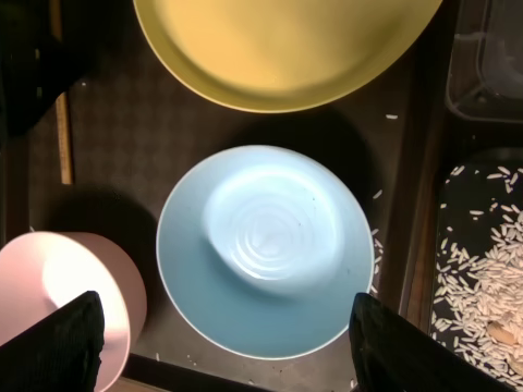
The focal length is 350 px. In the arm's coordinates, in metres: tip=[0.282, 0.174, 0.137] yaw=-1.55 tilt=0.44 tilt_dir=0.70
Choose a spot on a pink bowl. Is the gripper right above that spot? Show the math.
Pink bowl: at (52, 266)
Where the gripper would land: (284, 228)
Gap right in the picture ≈ -0.188 m
Gap up in the picture ≈ -0.044 m
Picture right, in the arm's axes = (cos(yaw), sin(yaw)) = (cos(-1.55), sin(-1.55)) = (0.021, -1.000)
Picture up, in the arm's axes = (-sin(yaw), cos(yaw)) = (1.000, 0.021)
Move = gap right * picture right + gap up * picture up = -0.188 * (0.021, -1.000) + (-0.044) * (1.000, 0.021) = (-0.048, 0.187) m
New position = tip + move = (0.282, 0.174) + (-0.048, 0.187) = (0.234, 0.361) m
Length of the move = sqrt((-0.048)^2 + 0.187^2) = 0.193 m
Lined up (within 0.02 m)? 0.193 >= 0.02, so no
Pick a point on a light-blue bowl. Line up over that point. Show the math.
Light-blue bowl: at (265, 244)
Where the gripper would land: (284, 228)
Gap right in the picture ≈ -0.013 m
Gap up in the picture ≈ -0.013 m
Picture right, in the arm's axes = (cos(yaw), sin(yaw)) = (cos(-1.55), sin(-1.55)) = (0.021, -1.000)
Picture up, in the arm's axes = (-sin(yaw), cos(yaw)) = (1.000, 0.021)
Move = gap right * picture right + gap up * picture up = -0.013 * (0.021, -1.000) + (-0.013) * (1.000, 0.021) = (-0.013, 0.013) m
New position = tip + move = (0.282, 0.174) + (-0.013, 0.013) = (0.269, 0.187) m
Length of the move = sqrt((-0.013)^2 + 0.013^2) = 0.018 m
Already lined up (within 0.02 m)? 0.018 < 0.02, so yes
